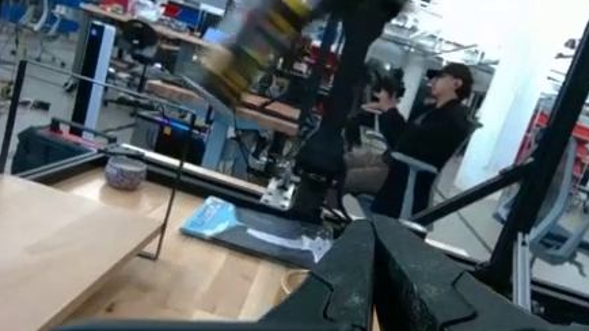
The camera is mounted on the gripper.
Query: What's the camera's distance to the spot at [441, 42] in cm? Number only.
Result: 434.3
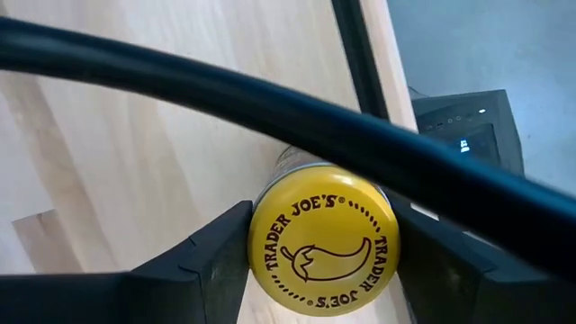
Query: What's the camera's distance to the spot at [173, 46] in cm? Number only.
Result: 17.0
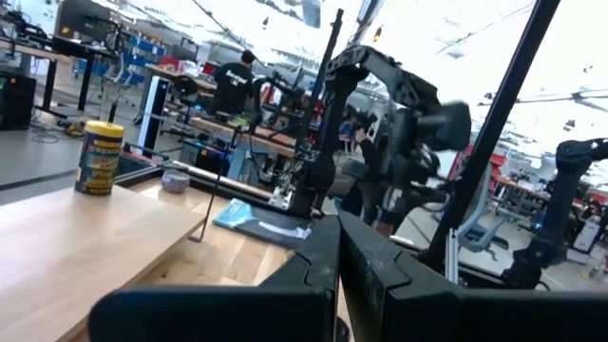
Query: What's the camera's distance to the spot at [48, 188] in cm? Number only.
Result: 227.0
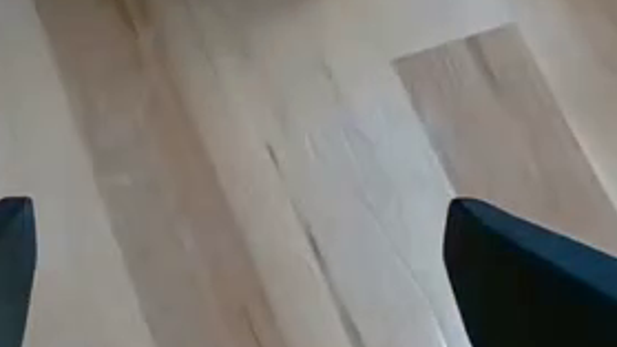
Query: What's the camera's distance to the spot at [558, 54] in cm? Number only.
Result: 21.8
